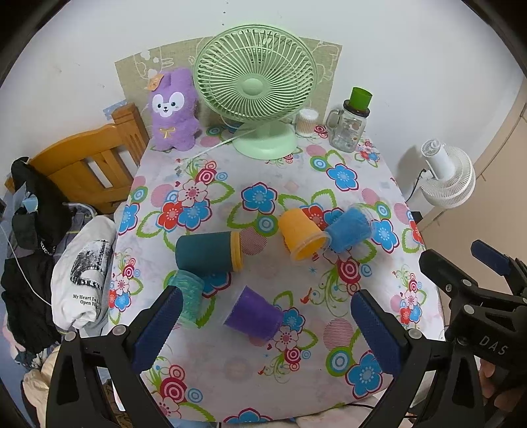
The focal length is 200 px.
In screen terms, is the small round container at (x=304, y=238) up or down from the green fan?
Down.
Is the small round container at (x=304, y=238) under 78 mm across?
Yes.
